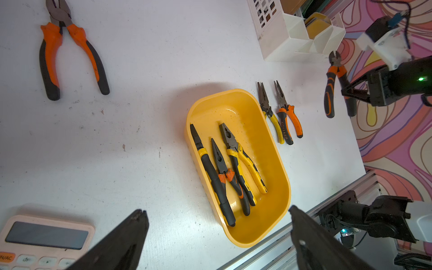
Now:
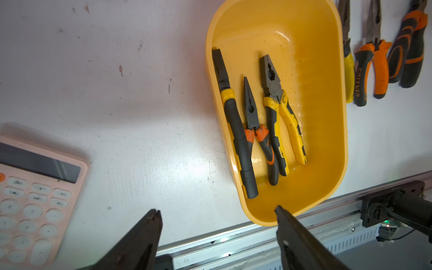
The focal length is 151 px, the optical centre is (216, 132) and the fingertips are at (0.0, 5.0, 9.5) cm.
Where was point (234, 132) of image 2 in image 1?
[210, 176]
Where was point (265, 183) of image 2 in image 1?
[241, 215]
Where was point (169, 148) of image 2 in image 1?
[161, 201]
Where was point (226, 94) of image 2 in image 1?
[201, 152]
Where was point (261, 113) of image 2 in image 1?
[227, 160]
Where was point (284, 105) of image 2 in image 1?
[241, 152]
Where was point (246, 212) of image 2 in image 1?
[231, 239]
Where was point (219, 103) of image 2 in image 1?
[198, 158]
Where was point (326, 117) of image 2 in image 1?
[268, 155]
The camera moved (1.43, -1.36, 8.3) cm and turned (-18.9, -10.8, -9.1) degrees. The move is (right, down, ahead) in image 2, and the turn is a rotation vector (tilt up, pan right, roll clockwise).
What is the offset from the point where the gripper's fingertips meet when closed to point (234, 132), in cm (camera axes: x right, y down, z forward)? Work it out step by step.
In image 1: (210, 176)
Lens distortion: small
Without the rotation = (210, 176) rotated by (18.9, 10.8, 9.1) degrees = (236, 126)
Parallax in y = 126 - 132 = -6 px, too small to triangulate
Depth by eye ≈ 17.6 cm
Right of the camera = (x - centre x) · depth / focal length = (234 - 216) · 17.6 / 151 = 2.1 cm
Down from the camera = (y - centre y) · depth / focal length = (132 - 132) · 17.6 / 151 = 0.0 cm
From the fingertips = (right, down, depth) - fingertips = (2.1, 0.0, 17.6) - (0.0, 5.0, 9.5) = (2.1, -5.0, 8.1) cm
Would the fingertips close on that exact spot? no
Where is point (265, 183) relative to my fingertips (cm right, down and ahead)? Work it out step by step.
In image 1: (241, 215)
Lens distortion: small, but non-square pixels can throw off triangulation
Depth by eye ≈ 24.4 cm
Right of the camera ≈ 8.0 cm
Down from the camera ≈ 7.7 cm
From the fingertips = (right, down, depth) - fingertips = (8.0, 7.7, 24.4) - (0.0, 5.0, 9.5) = (8.0, 2.7, 14.9) cm
Would the fingertips close on that exact spot? no
